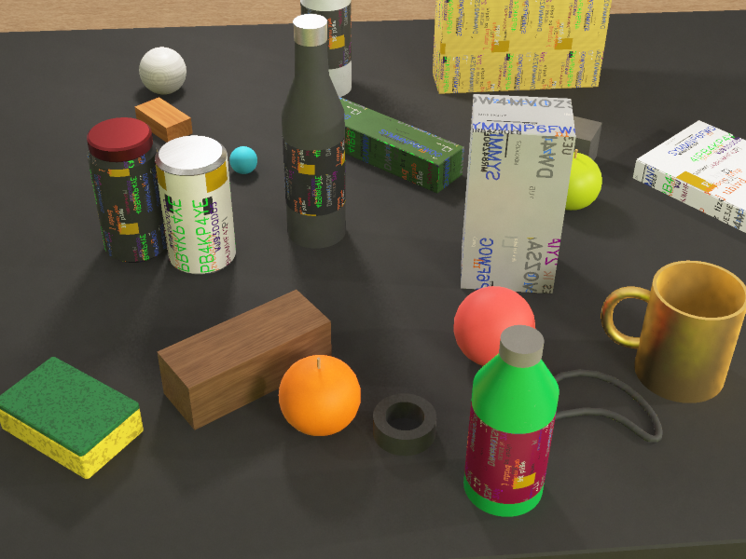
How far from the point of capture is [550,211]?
948mm

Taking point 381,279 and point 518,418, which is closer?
point 518,418

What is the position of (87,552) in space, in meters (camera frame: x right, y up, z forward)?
(-0.209, -0.200, 0.771)

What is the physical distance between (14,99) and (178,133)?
0.233m

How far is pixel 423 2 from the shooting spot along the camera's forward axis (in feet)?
11.838

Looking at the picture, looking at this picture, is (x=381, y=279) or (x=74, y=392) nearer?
(x=74, y=392)

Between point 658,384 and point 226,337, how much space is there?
368 millimetres

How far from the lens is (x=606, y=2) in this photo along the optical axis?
4.118 ft

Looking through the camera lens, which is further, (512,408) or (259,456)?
(259,456)

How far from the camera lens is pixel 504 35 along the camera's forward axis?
4.163ft

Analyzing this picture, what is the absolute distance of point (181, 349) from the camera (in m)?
0.872

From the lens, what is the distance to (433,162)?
1.119 m

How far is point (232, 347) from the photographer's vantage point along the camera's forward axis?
0.874m

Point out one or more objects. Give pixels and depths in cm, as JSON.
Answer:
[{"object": "box", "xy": [516, 191], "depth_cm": 93.8}]

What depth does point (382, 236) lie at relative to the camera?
107.8 centimetres

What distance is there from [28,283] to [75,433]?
24.8 centimetres

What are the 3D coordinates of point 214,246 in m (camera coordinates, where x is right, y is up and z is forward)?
(-0.151, 0.032, 1.005)

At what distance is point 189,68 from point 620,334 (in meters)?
0.705
